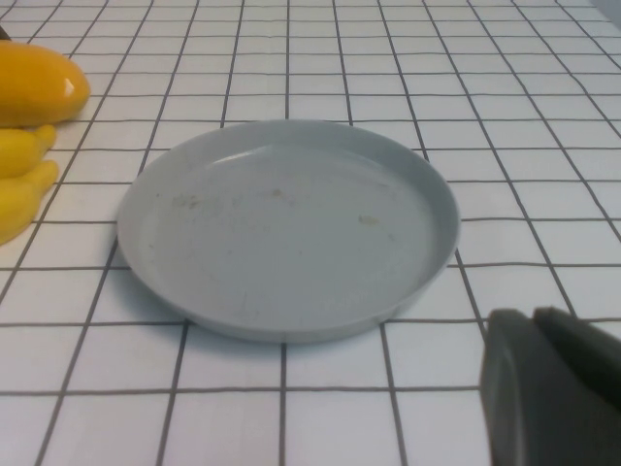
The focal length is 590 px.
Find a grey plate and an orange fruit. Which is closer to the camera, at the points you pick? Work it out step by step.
Grey plate: pixel (291, 224), depth ≈ 35.8 cm
Orange fruit: pixel (40, 83), depth ≈ 41.6 cm
Depths: 35.8 < 41.6
Closer to the camera: grey plate
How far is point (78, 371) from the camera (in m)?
0.278
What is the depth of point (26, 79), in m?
0.411
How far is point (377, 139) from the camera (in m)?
0.405
